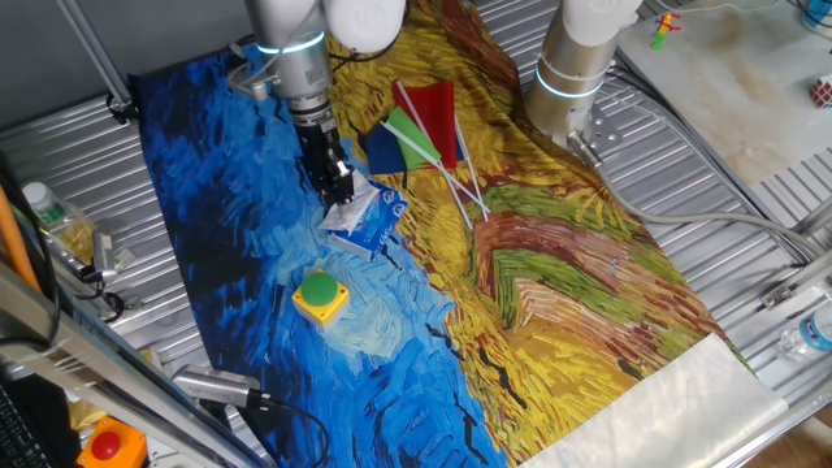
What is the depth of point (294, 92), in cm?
90.9
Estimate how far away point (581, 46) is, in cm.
97.9
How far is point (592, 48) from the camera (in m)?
0.981
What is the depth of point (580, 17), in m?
0.927
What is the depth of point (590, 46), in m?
0.976
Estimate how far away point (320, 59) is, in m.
0.900
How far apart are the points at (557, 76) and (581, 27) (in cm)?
12.0
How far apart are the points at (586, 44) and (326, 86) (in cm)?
42.6
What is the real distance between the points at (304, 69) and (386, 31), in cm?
17.4
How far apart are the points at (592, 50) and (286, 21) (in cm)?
49.1
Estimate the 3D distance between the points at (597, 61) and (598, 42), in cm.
4.7
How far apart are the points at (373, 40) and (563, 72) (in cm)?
40.9
